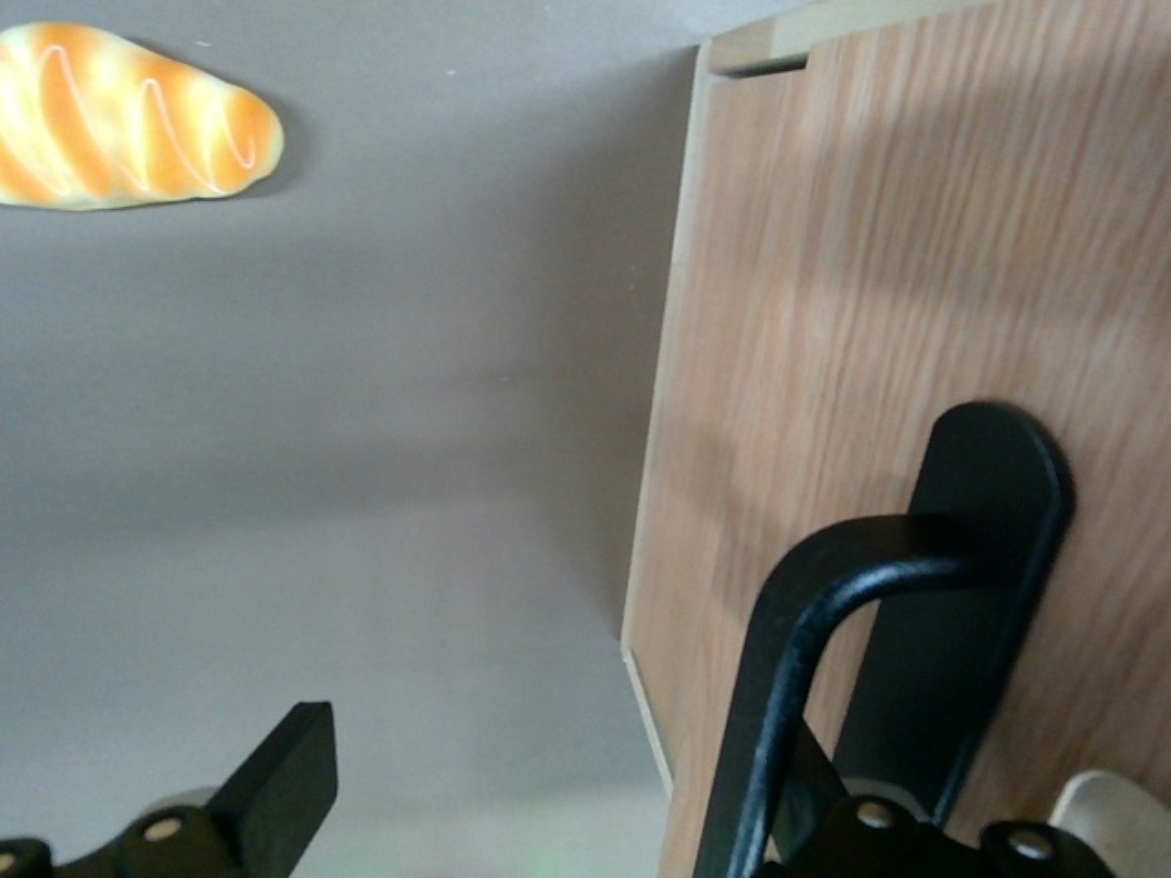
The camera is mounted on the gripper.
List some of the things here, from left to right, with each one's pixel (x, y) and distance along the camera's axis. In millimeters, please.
- toy bread: [90, 117], 255 mm
- wooden cabinet: [880, 235], 175 mm

